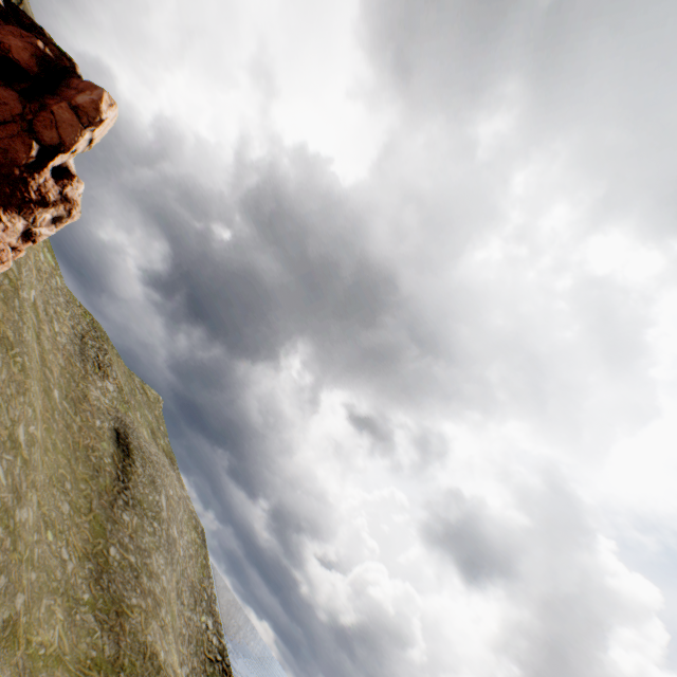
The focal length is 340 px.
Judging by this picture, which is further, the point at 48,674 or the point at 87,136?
the point at 87,136

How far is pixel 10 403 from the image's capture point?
51.3 feet

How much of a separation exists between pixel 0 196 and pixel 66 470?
56.5ft

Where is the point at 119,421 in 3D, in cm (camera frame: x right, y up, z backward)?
(-2322, -879, -3581)

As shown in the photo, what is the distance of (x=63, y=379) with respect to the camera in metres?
28.4

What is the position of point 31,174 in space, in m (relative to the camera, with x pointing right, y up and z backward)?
(-16.82, 9.01, -18.53)

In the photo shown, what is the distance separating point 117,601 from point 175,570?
13.9 meters

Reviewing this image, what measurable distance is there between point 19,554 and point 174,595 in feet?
71.5

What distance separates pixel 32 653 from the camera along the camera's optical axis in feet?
45.4

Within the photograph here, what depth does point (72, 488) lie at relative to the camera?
2303cm

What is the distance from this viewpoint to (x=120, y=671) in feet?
59.1

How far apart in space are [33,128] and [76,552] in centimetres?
2390

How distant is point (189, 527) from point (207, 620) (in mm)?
10453

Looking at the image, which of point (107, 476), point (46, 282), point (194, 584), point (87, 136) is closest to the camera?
point (87, 136)

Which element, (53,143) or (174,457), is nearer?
(53,143)

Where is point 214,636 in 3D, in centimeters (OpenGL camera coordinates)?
(-1426, -3417, -3884)

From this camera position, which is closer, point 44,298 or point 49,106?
point 49,106

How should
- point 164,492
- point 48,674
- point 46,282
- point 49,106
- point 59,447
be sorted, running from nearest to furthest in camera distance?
1. point 48,674
2. point 49,106
3. point 59,447
4. point 46,282
5. point 164,492

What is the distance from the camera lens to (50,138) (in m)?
18.0

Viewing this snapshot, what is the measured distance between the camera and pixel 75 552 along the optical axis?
2023 cm

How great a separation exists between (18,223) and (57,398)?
1394 cm

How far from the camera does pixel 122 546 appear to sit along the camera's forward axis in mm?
24359

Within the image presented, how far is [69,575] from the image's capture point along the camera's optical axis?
18.7 m
